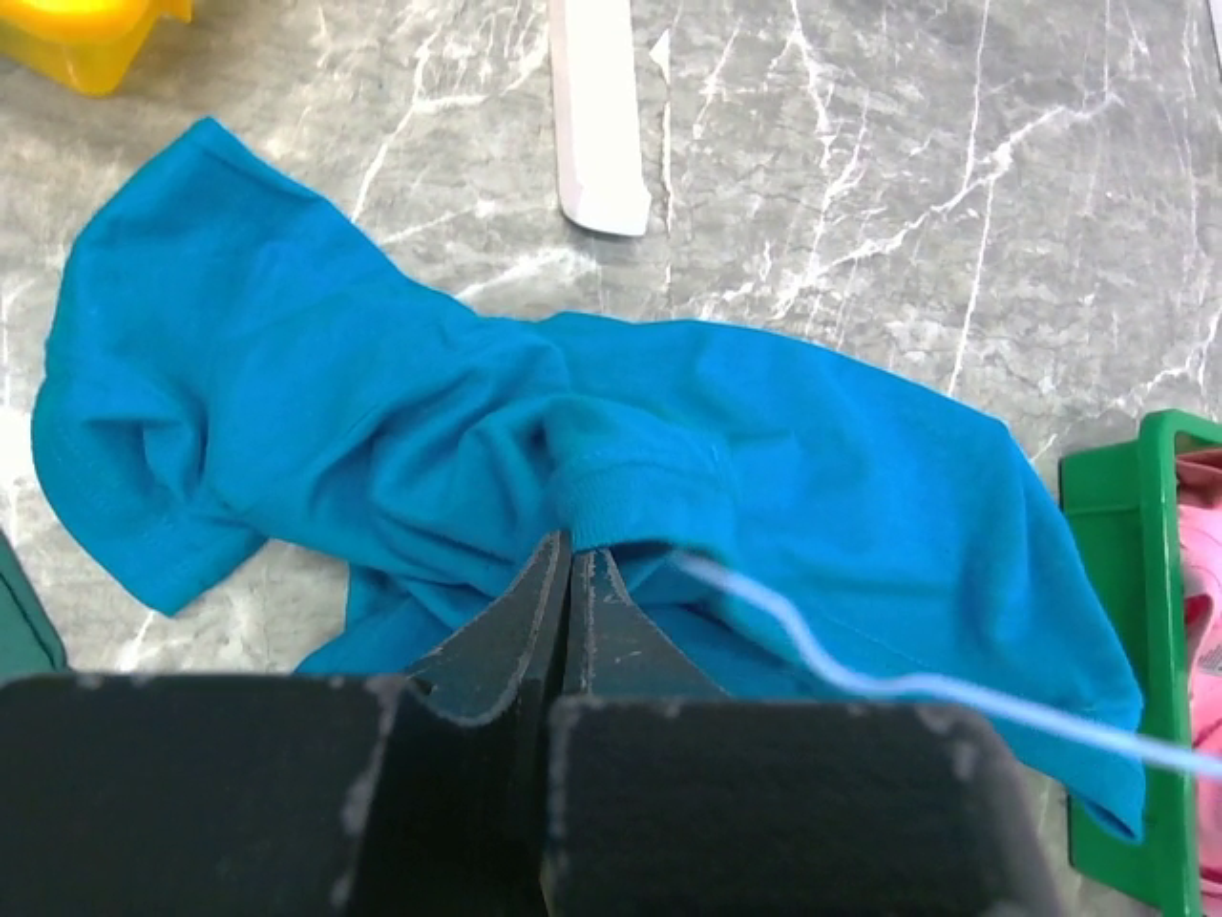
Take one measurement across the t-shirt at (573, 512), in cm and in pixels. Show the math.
Real size: about 37.5 cm
Endpoints: (53, 319), (1138, 722)
Apparent size = sqrt((1138 - 53)^2 + (722 - 319)^2) = 1157 px
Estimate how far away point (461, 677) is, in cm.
7.9
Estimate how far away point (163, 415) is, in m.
0.210
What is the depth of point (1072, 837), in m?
0.381
